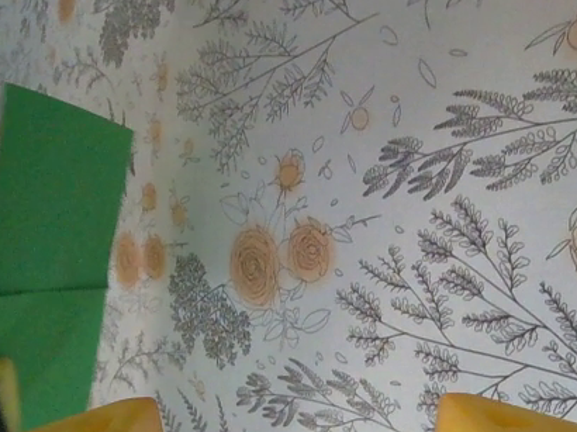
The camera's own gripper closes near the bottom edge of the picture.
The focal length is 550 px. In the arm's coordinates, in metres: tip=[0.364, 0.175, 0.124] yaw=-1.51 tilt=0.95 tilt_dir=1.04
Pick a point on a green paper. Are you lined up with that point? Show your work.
Green paper: pixel (45, 329)
Going straight down, the gripper lands at: (572, 336)
Error right in the picture: about -0.221 m
Error up in the picture: about -0.015 m
Picture right, in the arm's axes = (cos(yaw), sin(yaw)) = (cos(-1.51), sin(-1.51)) = (0.061, -0.998)
Picture up, in the arm's axes = (-sin(yaw), cos(yaw)) = (0.998, 0.061)
Move = error right * picture right + error up * picture up = -0.221 * (0.061, -0.998) + (-0.015) * (0.998, 0.061) = (-0.028, 0.220) m
Target = tip + move = (0.364, 0.175) + (-0.028, 0.220) = (0.336, 0.395) m
Length of the move = sqrt((-0.028)^2 + 0.220^2) = 0.222 m
Lined up (within 0.02 m)? 0.222 >= 0.02, so no
